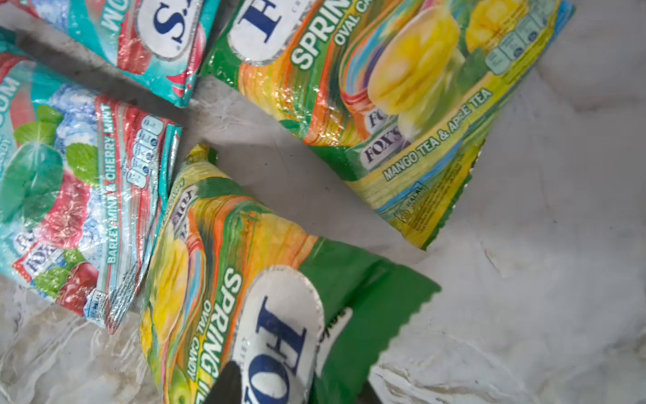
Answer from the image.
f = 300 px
depth from camera for the green packet at x=222, y=292
Answer in centimeters. Format: JSON Answer: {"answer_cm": 11.1}
At what distance from the camera does the spot at x=16, y=329 appear? Answer in centimeters. Format: JSON Answer: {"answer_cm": 19.9}
If you stretched a string from the spot at x=213, y=289 straight to the spot at x=574, y=288, how long would it be? Answer in centimeters. Format: JSON Answer: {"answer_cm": 20.6}
Give me the depth of the spot at x=597, y=254. Answer in centimeters. Format: JSON Answer: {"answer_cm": 19.3}
What's the camera's distance to the spot at x=574, y=288? Answer in centimeters. Format: JSON Answer: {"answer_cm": 19.5}
